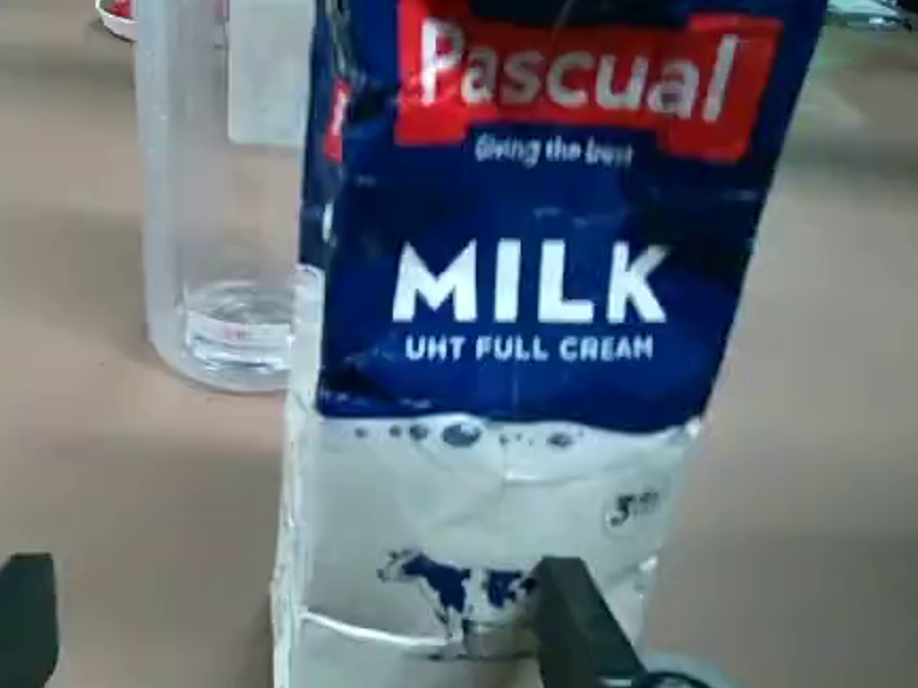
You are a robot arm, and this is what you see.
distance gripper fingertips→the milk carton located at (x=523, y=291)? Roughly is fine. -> 0.07 metres
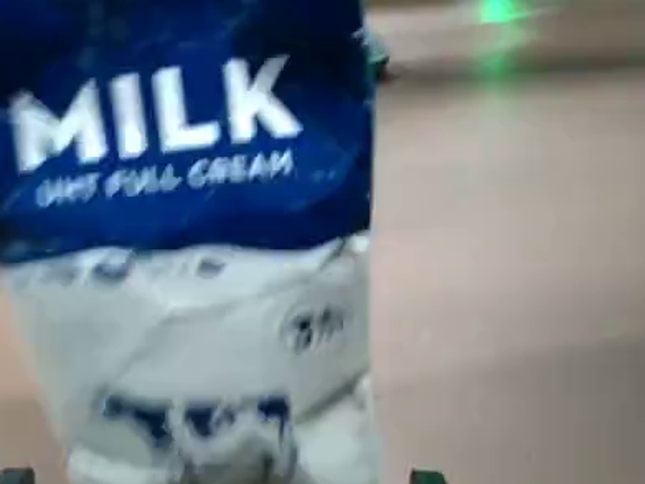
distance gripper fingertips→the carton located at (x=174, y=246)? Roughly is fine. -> 0.06 metres
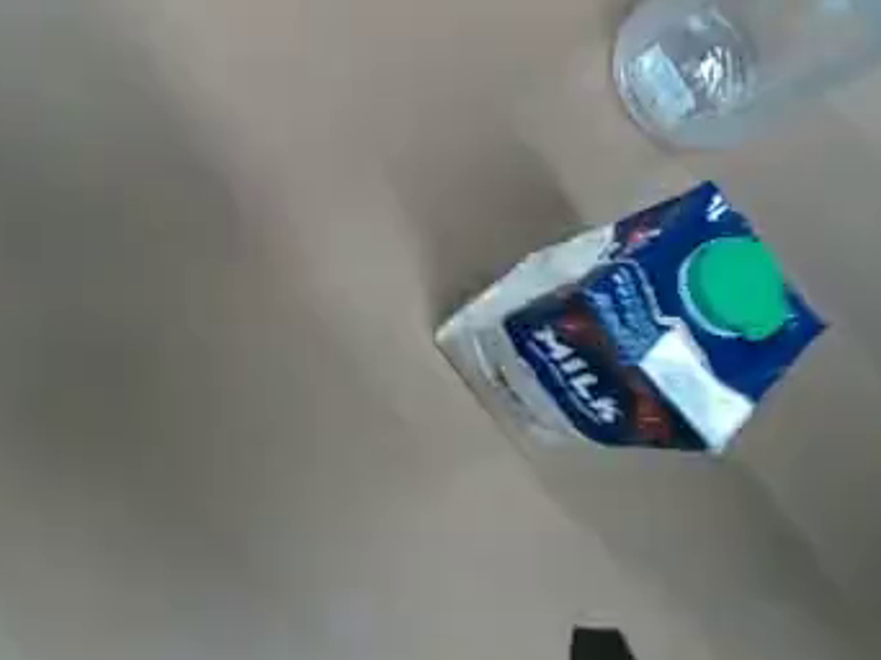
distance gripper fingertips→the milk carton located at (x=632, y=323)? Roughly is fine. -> 0.21 metres
